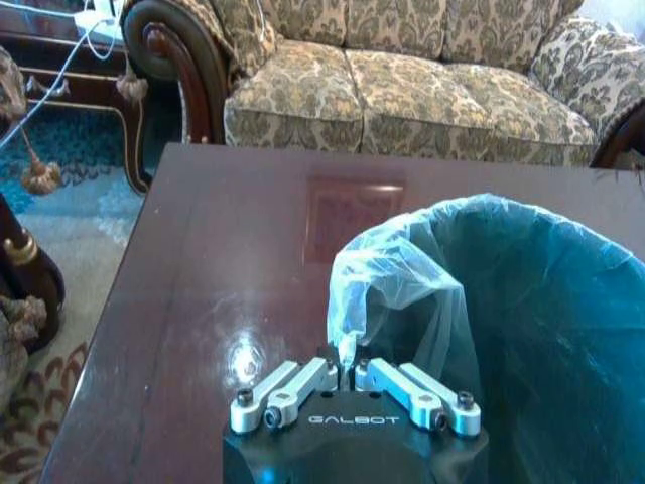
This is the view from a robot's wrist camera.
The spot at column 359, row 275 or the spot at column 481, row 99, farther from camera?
spot at column 481, row 99
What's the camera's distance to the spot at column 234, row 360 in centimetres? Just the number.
48.4
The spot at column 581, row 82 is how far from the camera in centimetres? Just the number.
152.9
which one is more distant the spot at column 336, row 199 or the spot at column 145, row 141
spot at column 145, row 141
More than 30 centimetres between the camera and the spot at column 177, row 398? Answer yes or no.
yes
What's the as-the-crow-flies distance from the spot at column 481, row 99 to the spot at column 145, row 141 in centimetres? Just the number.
144.8
